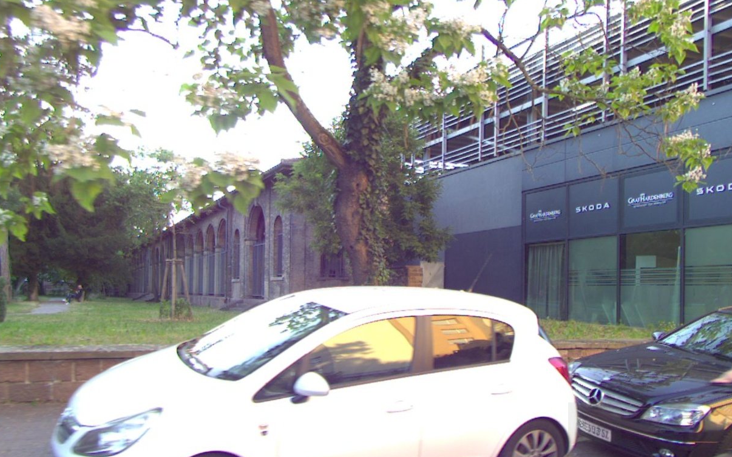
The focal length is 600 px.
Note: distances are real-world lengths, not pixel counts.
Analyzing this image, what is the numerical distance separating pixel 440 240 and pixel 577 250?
5481mm

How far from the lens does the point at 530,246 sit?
22920mm

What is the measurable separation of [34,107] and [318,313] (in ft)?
7.89

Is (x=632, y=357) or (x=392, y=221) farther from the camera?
(x=392, y=221)

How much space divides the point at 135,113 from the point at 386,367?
96.0 inches

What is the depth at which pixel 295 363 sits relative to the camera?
3.77 m

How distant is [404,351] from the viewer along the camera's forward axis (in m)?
4.22

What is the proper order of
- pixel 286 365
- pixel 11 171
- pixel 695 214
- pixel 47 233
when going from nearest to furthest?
pixel 286 365 < pixel 11 171 < pixel 695 214 < pixel 47 233

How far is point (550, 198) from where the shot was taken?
1827 cm

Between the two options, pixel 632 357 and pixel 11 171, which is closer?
pixel 632 357

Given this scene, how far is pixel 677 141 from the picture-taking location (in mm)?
9337

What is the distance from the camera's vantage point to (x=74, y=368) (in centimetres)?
656

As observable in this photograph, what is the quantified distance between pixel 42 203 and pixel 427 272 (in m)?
17.2

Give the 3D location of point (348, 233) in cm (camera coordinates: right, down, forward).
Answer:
(-32, 10, 1031)

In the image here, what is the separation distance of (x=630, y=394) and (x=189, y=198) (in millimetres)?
3981

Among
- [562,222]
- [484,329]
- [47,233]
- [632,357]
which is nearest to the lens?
[484,329]

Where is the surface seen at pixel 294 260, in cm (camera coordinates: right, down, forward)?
(-280, 117, 2287)

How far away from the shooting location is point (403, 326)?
14.1 feet

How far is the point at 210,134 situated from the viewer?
4.14m

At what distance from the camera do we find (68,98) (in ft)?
10.6

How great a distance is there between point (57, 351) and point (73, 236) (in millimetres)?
36233

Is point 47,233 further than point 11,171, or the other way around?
point 47,233

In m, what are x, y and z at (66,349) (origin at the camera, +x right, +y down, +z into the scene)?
(-3.40, 1.30, 6.44)
